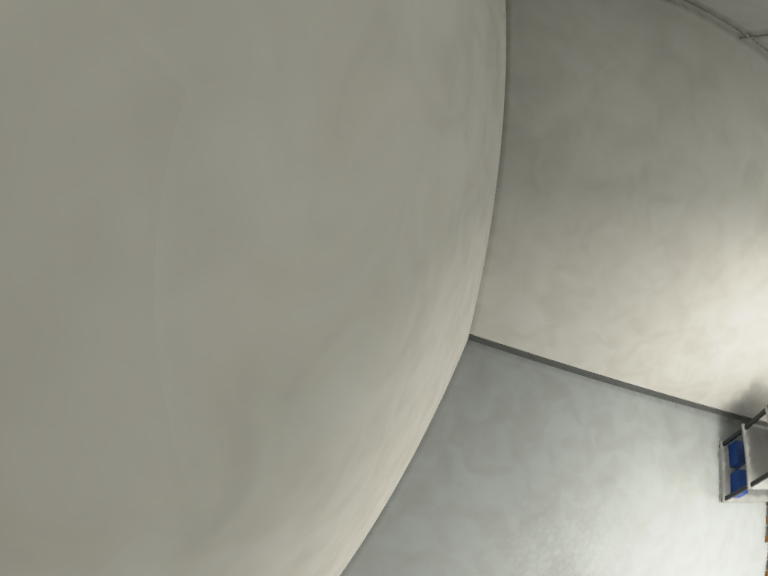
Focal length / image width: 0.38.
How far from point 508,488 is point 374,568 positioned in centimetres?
141.2

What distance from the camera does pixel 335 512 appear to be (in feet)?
3.02

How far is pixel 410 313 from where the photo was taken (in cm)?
98.8

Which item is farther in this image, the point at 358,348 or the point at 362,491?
the point at 362,491

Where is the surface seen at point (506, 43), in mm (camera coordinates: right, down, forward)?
(903, -1801, 1481)

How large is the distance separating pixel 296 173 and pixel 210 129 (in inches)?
5.63

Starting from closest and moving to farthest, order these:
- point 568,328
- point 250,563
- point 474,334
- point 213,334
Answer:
1. point 213,334
2. point 250,563
3. point 568,328
4. point 474,334

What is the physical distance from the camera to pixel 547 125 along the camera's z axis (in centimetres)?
173.8

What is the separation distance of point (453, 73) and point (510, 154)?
5.158 ft

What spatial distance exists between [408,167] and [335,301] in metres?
0.36

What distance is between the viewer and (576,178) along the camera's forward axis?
1857mm

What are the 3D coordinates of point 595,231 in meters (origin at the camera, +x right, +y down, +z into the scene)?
(1.805, -0.482, 2.005)

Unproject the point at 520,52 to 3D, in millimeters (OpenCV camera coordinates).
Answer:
(1000, -1725, 1479)

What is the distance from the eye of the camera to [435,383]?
6.892ft

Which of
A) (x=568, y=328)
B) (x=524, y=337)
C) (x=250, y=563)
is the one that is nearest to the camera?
(x=250, y=563)

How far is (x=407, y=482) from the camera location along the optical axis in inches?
89.66

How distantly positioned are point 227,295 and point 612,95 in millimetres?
2511

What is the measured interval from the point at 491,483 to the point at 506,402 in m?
0.94

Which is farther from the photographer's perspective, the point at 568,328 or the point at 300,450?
the point at 568,328

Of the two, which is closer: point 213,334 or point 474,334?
point 213,334

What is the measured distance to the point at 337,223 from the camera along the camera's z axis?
18.71 inches

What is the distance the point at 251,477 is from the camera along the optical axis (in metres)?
0.42

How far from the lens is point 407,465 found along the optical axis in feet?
7.81
